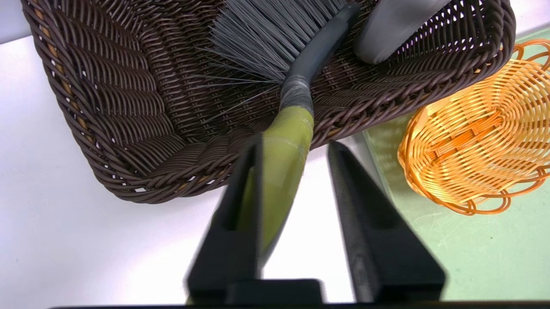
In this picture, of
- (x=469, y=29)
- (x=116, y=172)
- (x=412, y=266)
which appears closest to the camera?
(x=412, y=266)

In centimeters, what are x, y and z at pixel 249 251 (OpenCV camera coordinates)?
(-0.7, 2.5, 7.2)

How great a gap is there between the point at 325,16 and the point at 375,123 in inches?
4.95

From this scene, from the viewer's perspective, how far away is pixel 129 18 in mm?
245

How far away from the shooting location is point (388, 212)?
3.23 inches

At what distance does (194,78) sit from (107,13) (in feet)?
0.273

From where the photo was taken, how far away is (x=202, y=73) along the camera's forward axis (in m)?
0.265

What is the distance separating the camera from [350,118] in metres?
0.179

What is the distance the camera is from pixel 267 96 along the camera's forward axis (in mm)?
267

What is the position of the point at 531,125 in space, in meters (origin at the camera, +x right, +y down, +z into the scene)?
(0.245, -0.029, 0.261)

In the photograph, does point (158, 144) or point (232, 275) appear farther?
point (158, 144)

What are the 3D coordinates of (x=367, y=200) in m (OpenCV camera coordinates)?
(0.029, 0.014, 0.087)

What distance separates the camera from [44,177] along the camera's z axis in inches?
10.19

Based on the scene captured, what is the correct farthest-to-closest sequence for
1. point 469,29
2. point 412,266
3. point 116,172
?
point 469,29 > point 116,172 > point 412,266

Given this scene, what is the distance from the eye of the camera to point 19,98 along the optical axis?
26.4 cm

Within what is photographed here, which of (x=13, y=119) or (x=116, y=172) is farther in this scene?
(x=13, y=119)

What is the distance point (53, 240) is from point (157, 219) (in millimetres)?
97

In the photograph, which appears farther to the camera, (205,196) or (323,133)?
(205,196)

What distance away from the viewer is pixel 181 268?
0.258m

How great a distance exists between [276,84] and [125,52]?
13.3 centimetres

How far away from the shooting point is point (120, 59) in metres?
0.222

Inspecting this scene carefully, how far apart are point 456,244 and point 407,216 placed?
0.057 metres

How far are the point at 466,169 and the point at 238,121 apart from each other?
0.222 metres
